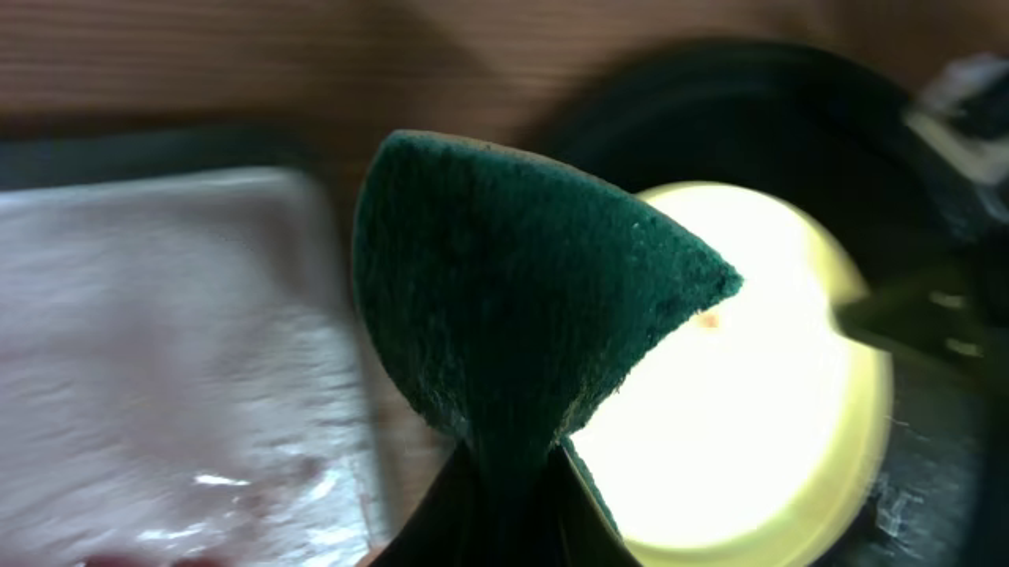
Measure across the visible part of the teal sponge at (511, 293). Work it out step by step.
Actual span ~ 5.6 cm
Endpoints: (374, 162), (612, 389)
Span in the image = sqrt((612 - 374)**2 + (389 - 162)**2) = 329 px
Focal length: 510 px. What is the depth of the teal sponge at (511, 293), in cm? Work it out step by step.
Distance = focal length * actual span / span in the image = 510 * 5.6 / 329 = 8.7 cm
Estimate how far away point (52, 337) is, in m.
0.176
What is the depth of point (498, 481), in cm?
8.1
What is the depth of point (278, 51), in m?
0.214
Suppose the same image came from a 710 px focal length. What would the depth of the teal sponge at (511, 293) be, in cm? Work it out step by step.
Distance = focal length * actual span / span in the image = 710 * 5.6 / 329 = 12.1 cm
